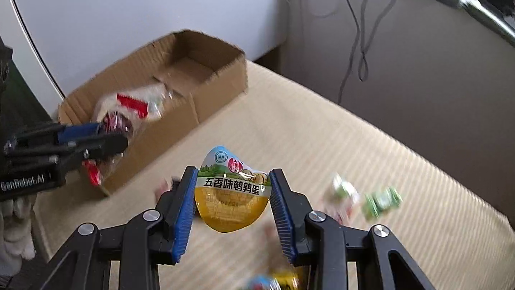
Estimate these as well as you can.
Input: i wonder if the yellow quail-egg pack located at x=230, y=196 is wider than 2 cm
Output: Yes.
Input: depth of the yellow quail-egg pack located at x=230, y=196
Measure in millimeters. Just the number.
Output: 104
